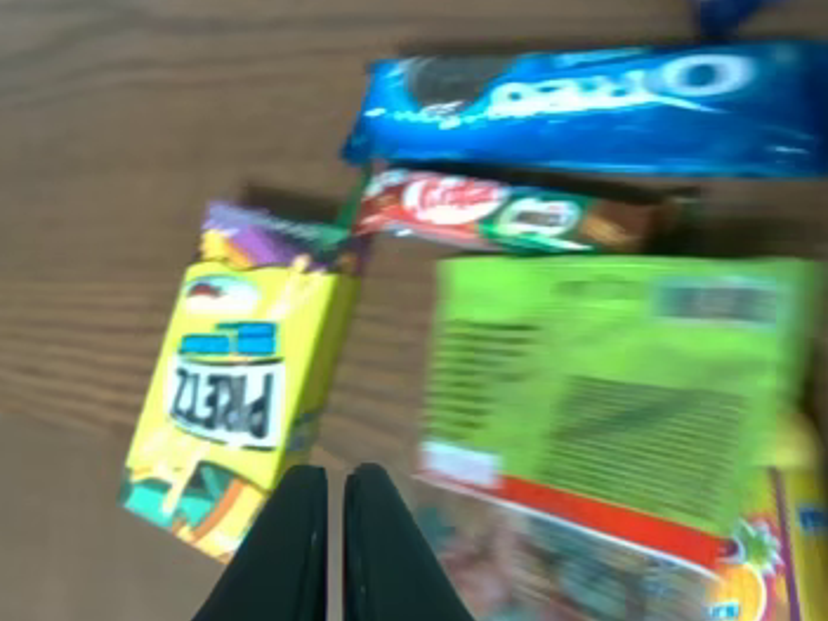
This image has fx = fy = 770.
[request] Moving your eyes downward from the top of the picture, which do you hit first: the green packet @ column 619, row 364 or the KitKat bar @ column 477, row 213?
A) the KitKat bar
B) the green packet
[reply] A
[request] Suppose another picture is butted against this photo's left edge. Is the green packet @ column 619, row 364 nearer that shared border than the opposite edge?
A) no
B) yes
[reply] A
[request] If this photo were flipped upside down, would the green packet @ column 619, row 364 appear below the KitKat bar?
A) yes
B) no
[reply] B
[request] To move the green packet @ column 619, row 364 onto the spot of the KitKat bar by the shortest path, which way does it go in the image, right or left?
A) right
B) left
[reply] B
